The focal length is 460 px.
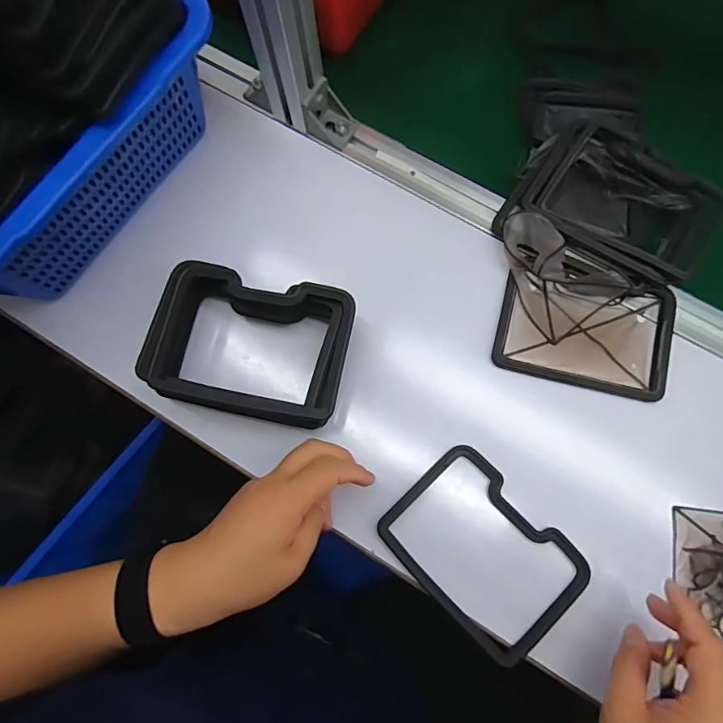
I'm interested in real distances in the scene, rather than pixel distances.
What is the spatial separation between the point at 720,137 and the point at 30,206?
134.8 centimetres

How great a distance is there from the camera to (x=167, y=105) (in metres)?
0.388

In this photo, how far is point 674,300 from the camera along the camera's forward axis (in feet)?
1.310

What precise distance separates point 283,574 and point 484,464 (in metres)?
0.181

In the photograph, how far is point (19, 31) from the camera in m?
0.280

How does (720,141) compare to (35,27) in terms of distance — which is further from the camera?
(720,141)

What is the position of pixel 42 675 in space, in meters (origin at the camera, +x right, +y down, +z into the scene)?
(-0.190, 0.188, 0.271)

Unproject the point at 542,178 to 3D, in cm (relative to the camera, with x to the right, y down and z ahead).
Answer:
(16.5, -16.5, 41.6)

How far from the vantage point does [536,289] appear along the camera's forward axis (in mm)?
417

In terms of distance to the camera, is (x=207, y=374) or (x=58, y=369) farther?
(x=58, y=369)

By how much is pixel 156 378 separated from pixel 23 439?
0.731 m

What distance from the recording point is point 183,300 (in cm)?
37.9

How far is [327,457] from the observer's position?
329 millimetres

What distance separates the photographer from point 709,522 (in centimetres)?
36.4

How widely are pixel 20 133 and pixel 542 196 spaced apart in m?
0.405

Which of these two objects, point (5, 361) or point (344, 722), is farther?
point (5, 361)

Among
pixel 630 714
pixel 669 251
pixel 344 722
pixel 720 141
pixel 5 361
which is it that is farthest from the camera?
pixel 720 141

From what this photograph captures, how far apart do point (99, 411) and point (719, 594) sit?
3.367 ft

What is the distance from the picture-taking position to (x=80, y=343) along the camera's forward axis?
466mm

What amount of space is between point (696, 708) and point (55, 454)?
1.028m

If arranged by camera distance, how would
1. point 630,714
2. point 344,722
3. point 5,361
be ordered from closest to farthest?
point 630,714 < point 344,722 < point 5,361

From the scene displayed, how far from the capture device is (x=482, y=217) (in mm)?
460

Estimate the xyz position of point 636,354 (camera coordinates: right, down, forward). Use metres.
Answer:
(0.244, -0.005, 0.401)
